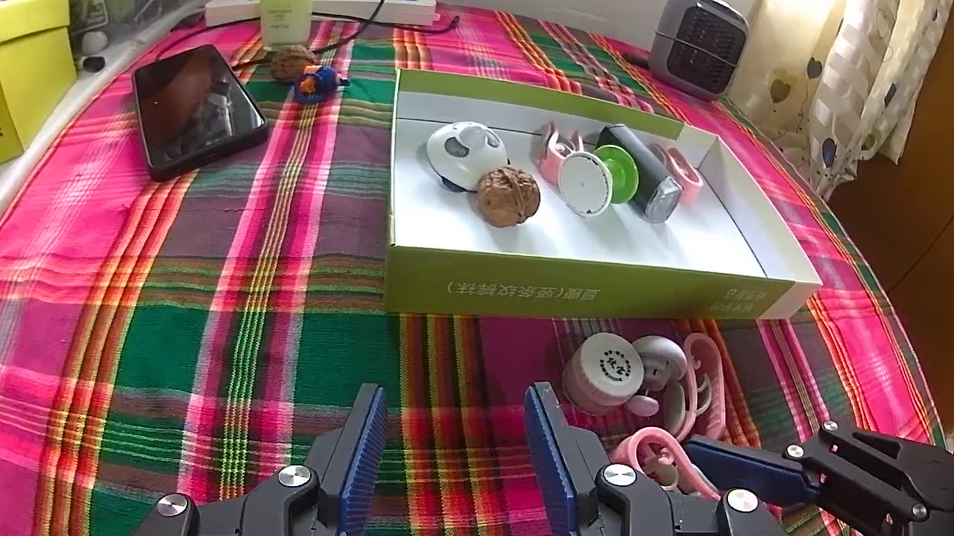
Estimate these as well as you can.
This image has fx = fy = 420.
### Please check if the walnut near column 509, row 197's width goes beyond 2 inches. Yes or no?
no

